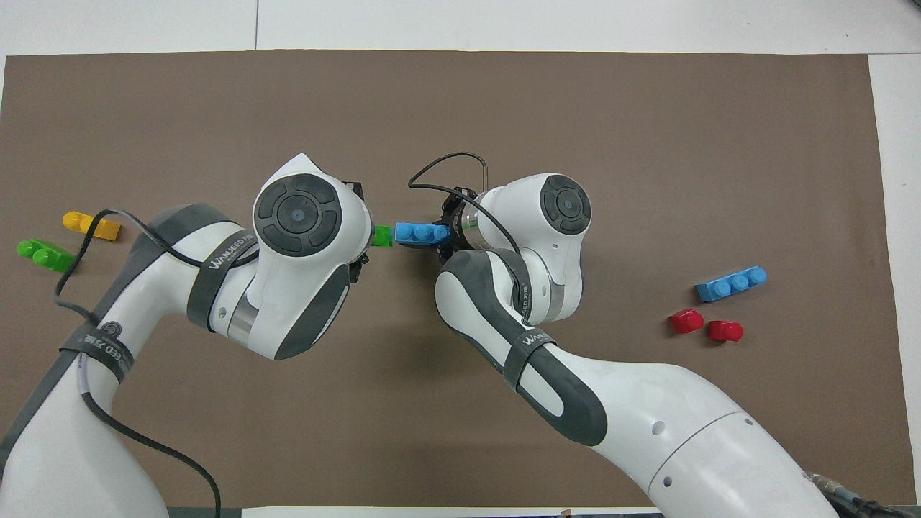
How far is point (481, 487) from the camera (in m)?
0.815
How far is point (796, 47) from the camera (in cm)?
90.8
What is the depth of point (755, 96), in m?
0.888
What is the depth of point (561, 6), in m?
0.916
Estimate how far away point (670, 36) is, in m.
0.907
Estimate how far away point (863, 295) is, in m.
0.847
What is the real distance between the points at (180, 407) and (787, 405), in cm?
102.2
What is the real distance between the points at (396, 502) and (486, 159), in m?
0.603
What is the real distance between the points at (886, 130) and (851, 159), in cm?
8.5
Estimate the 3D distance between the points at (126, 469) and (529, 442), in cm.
61.1
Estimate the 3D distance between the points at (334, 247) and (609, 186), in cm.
60.6
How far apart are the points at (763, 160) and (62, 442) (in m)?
1.022
